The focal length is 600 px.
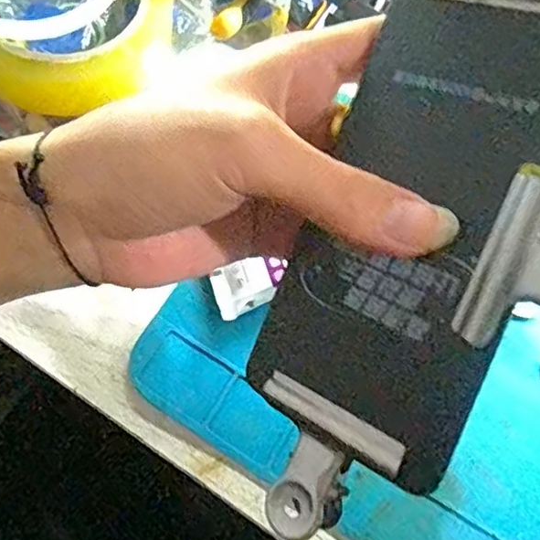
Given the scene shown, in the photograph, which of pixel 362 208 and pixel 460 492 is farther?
pixel 460 492

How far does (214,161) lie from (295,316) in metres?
0.066

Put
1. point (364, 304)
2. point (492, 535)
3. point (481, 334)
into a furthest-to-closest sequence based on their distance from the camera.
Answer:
point (492, 535) > point (364, 304) > point (481, 334)

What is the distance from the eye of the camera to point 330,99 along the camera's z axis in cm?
21.8

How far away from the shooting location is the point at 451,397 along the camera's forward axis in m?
0.187

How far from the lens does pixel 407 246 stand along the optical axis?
18.8 cm

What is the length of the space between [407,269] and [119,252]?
97 mm

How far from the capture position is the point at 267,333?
221mm

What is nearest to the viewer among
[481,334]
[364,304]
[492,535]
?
[481,334]

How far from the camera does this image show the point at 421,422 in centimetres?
19.2

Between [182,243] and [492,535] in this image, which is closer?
[182,243]

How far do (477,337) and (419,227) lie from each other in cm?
3.6

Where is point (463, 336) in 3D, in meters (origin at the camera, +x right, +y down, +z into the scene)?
(0.057, 0.019, 0.185)

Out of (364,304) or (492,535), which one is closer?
(364,304)

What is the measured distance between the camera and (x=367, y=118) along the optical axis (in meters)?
0.208

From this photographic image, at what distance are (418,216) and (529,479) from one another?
15.5 centimetres

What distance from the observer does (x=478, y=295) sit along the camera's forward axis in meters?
0.183

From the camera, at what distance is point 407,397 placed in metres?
0.195

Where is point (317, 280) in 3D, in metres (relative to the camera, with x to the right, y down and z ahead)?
(0.016, 0.003, 0.210)

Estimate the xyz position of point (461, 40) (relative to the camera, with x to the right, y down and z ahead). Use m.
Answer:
(0.062, -0.074, 0.192)

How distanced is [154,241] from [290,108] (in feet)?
0.221

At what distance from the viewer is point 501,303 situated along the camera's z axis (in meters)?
0.180

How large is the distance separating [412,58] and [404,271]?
0.236 feet
